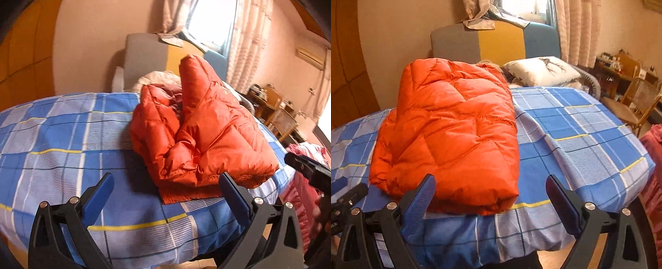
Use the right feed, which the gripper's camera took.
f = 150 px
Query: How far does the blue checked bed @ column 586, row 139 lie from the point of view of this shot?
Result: Maybe 36.0 cm.
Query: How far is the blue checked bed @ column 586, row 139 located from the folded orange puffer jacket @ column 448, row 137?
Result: I'd say 36.4 cm.
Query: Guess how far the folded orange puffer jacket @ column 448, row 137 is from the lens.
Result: Depth: 18.1 cm.
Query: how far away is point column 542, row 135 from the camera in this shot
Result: 36.0 cm.
